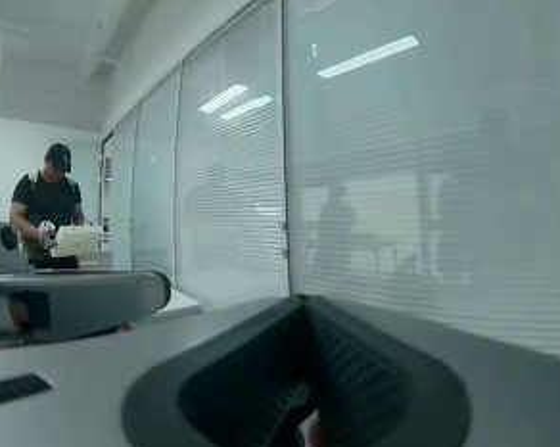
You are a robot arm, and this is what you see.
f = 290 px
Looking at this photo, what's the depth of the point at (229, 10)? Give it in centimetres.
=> 142.8 cm
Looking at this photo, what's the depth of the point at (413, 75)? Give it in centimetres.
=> 71.9 cm
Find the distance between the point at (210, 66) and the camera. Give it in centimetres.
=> 159.8 cm
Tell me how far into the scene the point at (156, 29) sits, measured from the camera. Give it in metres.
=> 2.385 m
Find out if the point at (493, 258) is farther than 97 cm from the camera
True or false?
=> False
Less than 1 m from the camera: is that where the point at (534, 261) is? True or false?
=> True
